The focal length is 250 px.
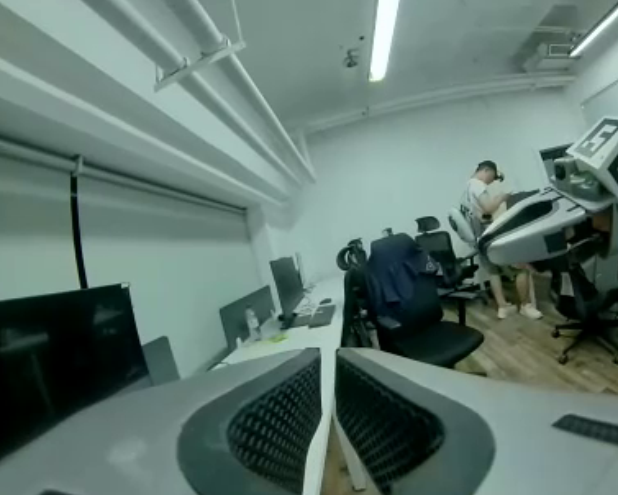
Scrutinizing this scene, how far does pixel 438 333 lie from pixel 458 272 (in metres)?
1.330

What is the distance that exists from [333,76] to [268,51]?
960mm

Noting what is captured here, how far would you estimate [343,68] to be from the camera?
8.566ft

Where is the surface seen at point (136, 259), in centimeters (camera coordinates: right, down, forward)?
(-84.5, 7.1, 109.6)

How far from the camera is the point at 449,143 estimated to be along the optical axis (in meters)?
2.970

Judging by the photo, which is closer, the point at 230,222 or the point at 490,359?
the point at 490,359

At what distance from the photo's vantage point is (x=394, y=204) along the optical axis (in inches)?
121.79

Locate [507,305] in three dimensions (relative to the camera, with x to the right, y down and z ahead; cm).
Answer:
(200.6, 63.0, 208.2)

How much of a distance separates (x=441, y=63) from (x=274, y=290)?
3723mm

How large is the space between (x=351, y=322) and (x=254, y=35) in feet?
8.898

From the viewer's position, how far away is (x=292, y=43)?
211.5cm

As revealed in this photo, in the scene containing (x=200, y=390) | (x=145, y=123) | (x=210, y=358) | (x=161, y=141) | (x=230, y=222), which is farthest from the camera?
(x=230, y=222)

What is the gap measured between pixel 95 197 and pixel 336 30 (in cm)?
263.8

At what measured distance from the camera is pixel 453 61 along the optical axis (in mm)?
2634

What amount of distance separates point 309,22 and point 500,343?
343.9 centimetres

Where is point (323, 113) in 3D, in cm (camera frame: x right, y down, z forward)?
(19.2, -186.6, 316.4)

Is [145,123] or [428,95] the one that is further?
[428,95]

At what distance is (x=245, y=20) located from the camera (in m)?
1.721

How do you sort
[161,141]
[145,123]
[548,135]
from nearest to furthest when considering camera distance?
[145,123] → [161,141] → [548,135]

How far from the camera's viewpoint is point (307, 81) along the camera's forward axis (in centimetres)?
274.5

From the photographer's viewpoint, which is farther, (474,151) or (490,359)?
(474,151)

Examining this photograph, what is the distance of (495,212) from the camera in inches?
74.22

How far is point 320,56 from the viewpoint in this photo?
2367mm
